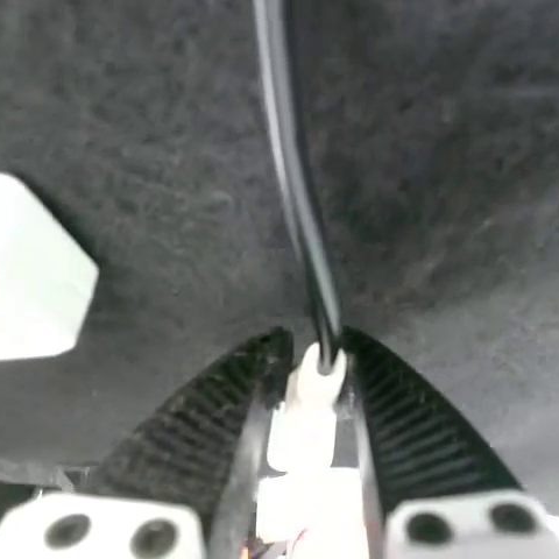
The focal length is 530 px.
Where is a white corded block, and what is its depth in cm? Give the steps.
Location: (32, 278)
Endpoints: (33, 195), (33, 356)
Apparent size = 356 - 195 = 161 px
True size ~ 3.0 cm
Distance from the camera = focal length * true size / apparent size = 530 * 3.0 / 161 = 9.9 cm
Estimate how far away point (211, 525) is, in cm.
7.7
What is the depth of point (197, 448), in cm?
9.0
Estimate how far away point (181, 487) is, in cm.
8.3
